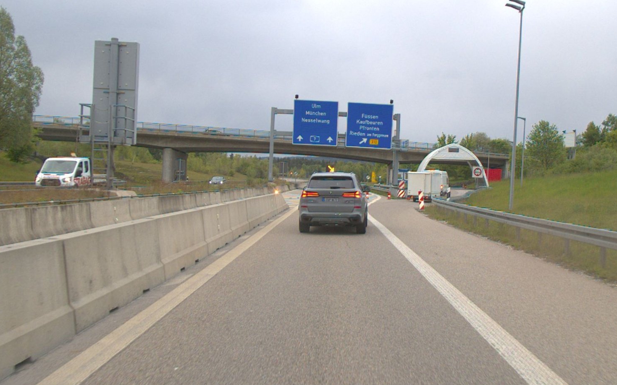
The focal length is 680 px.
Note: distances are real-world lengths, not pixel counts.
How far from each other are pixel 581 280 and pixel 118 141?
50.2 ft

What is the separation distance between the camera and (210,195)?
35.9m

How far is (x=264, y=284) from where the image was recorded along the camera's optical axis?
1010cm

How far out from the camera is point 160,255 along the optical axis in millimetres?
10052

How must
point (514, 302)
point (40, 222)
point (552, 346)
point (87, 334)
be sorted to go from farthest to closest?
point (40, 222)
point (514, 302)
point (87, 334)
point (552, 346)

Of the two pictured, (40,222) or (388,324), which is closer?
(388,324)

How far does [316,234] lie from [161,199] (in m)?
8.27

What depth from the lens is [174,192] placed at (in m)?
29.1

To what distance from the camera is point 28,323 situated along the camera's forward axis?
18.8 feet

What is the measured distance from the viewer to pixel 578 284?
10244 millimetres

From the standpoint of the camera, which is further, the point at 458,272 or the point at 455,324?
the point at 458,272

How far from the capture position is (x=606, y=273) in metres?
11.5

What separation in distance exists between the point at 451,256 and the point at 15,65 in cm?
6850

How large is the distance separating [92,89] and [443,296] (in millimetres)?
17057

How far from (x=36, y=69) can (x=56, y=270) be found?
232 ft

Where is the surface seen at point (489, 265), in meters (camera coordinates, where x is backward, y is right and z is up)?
(-12.63, 3.41, -1.32)

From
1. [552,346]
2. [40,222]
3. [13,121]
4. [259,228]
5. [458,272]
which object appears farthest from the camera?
[13,121]

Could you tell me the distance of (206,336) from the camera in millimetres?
6804

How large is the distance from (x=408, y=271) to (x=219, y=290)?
3670 millimetres

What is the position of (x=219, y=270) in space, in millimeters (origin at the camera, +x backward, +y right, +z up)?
(-11760, -1513, -1270)

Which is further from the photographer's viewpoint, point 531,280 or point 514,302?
point 531,280

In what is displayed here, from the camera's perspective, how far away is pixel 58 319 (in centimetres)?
625

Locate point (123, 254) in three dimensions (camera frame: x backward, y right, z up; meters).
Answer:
(-8.37, -2.24, -0.72)
